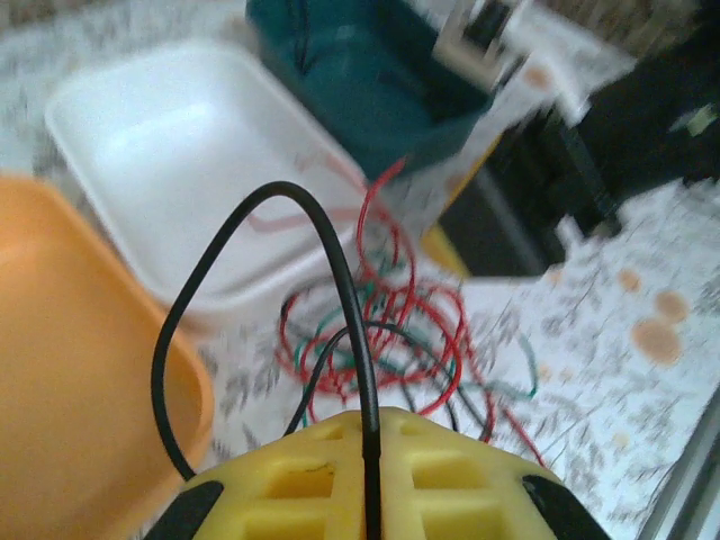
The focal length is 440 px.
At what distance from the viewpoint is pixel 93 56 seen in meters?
0.446

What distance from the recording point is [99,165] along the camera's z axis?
1.194ft

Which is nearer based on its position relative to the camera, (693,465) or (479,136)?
(693,465)

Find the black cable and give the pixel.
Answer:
[347, 309]

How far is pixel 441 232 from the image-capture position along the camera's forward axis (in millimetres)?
220

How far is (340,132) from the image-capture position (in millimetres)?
339

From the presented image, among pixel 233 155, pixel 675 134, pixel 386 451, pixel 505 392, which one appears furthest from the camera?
pixel 233 155

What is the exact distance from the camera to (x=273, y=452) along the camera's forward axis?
73 mm

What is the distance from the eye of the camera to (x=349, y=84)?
462mm

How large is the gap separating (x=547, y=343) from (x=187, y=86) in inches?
14.93

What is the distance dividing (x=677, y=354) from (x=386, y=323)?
0.774 feet

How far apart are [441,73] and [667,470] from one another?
0.386 m

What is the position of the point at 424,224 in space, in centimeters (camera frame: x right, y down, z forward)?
(5.3, -4.0, 38.3)

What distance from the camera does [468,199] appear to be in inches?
7.99

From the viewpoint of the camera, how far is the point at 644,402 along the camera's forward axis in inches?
12.62

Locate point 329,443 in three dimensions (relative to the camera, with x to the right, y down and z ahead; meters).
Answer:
(-0.006, 0.030, 0.075)

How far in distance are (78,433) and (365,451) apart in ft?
0.887

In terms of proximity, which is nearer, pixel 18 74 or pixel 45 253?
pixel 45 253
